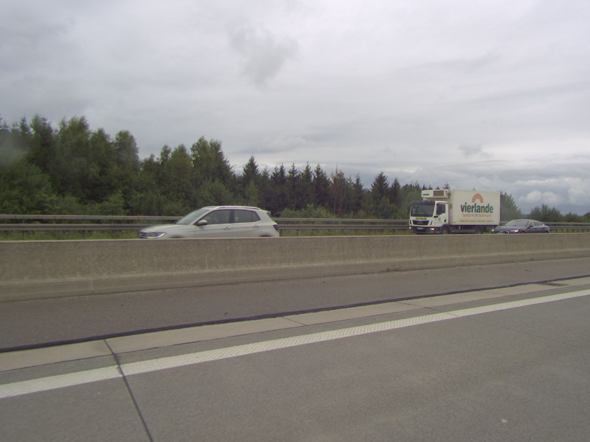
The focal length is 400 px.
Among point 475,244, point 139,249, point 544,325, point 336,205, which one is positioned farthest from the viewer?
point 336,205

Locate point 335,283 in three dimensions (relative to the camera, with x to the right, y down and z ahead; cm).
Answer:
(83, 123, 821)

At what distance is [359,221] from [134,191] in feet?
87.7

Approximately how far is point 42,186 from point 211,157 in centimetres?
2067

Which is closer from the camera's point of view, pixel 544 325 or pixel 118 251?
pixel 544 325

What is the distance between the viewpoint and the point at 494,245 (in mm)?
13133

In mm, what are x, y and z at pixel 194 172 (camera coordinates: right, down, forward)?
(-13161, -6171, 51985)

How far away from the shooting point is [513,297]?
7.60m

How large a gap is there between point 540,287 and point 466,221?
72.1ft

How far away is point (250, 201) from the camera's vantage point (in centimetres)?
5374

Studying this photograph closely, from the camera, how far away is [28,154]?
41.1 meters

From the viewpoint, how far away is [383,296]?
7.49 metres

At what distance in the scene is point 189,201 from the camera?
4673 cm

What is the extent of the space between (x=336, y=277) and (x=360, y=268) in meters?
1.36

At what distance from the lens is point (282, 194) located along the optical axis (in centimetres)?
5982

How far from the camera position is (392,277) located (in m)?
9.31

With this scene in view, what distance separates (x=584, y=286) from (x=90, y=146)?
49.9 meters

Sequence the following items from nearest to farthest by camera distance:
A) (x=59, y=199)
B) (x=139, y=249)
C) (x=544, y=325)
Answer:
(x=544, y=325) → (x=139, y=249) → (x=59, y=199)

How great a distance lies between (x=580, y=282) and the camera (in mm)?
9734

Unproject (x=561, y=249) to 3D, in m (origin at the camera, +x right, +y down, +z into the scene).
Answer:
(10.18, 1.03, 15.39)

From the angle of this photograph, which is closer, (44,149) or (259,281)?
(259,281)

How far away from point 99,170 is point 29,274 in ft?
154

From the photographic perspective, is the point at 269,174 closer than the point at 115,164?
No
